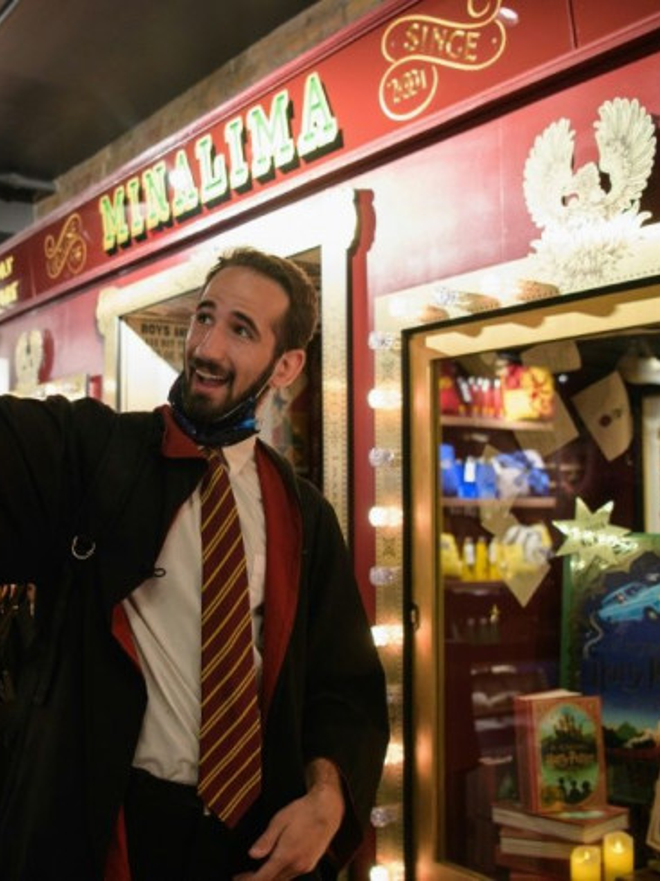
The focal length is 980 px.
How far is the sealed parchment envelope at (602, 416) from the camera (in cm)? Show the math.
Edges: (588, 385), (627, 450)
Actual span ≈ 25.8 cm
Apparent span = √((627 − 588)² + (450 − 385)²) = 76 px
Distance = focal length × actual span ÷ apparent span = 980 × 25.8 ÷ 76 = 332.7 cm
